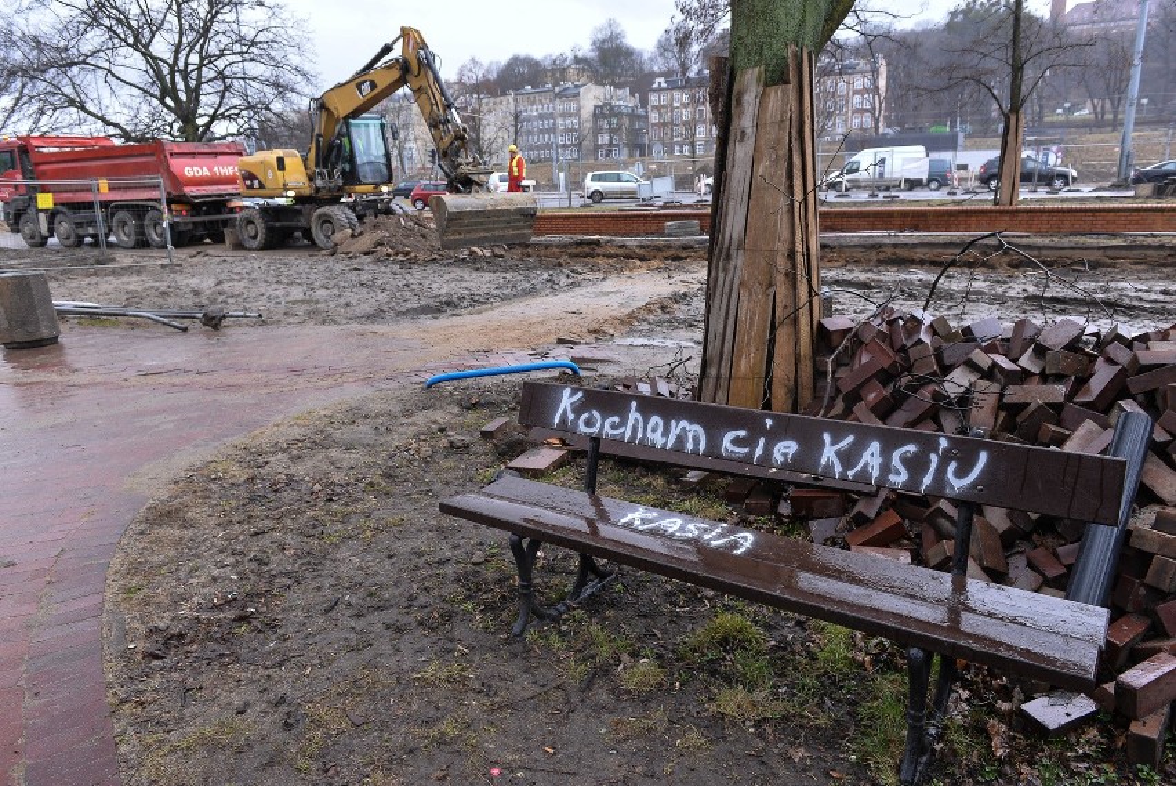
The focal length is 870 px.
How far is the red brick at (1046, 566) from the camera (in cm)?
335.0
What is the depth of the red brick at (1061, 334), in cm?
427.0
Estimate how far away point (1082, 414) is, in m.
3.824
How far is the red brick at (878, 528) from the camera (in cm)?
384.8
